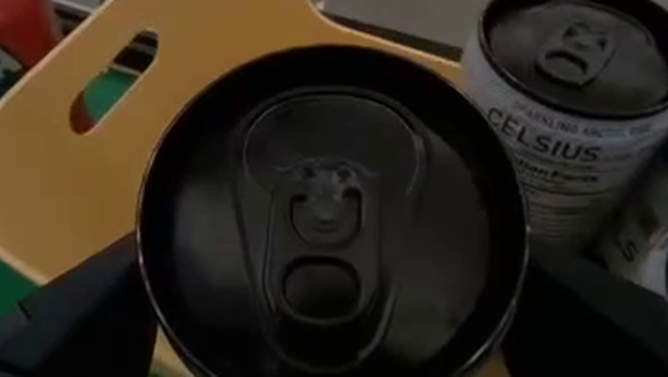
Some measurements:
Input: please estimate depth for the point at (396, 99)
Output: Its depth is about 0.101 meters.
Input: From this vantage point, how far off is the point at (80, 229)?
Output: About 0.249 meters from the camera.
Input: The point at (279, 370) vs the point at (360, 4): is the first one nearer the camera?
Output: yes
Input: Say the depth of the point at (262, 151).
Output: 0.096 meters.
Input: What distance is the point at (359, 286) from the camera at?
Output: Approximately 0.087 meters.
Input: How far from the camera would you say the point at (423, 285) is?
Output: It's about 0.091 meters away.
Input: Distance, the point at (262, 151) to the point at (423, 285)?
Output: Close to 0.031 meters.
